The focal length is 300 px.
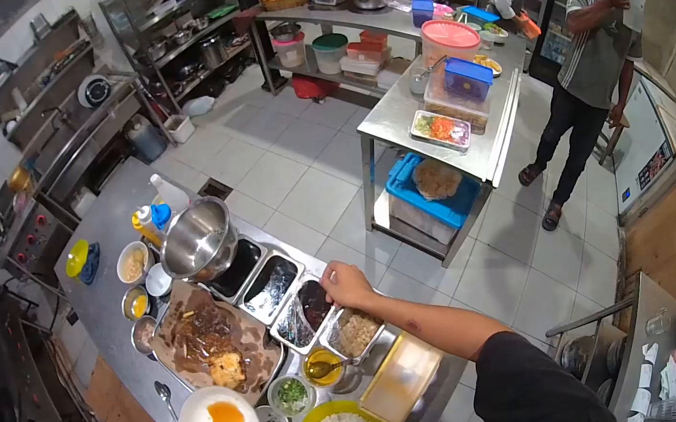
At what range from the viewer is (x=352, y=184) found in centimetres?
180.1

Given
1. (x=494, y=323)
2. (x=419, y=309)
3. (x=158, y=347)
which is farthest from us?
(x=158, y=347)

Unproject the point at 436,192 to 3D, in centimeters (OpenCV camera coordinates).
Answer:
(42.8, -8.2, 123.4)

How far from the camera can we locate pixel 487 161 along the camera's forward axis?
89.1cm

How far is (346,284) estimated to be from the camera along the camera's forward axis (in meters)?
0.55

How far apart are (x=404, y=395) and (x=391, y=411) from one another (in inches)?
1.74

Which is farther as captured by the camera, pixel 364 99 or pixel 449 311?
pixel 364 99

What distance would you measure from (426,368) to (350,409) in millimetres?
199

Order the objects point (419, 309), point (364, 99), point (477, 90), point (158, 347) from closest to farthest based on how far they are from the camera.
point (419, 309) → point (158, 347) → point (477, 90) → point (364, 99)

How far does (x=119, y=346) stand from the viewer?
2.213 ft

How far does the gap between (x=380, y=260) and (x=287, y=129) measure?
3.881 feet

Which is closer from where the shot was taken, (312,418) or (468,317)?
(468,317)

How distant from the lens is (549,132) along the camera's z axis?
135.5cm

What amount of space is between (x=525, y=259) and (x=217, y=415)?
5.311 ft

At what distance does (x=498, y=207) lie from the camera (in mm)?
1586

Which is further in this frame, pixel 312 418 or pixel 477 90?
pixel 477 90

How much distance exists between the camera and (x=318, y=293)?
72.3 cm

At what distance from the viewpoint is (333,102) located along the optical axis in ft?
7.17

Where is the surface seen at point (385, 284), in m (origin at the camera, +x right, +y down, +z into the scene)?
(0.247, 0.379, 1.482)

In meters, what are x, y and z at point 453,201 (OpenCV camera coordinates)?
(0.532, -0.047, 1.288)

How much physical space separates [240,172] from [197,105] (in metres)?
0.83

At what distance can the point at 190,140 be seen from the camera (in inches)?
84.43

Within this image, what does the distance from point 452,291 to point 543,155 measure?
1.05 m
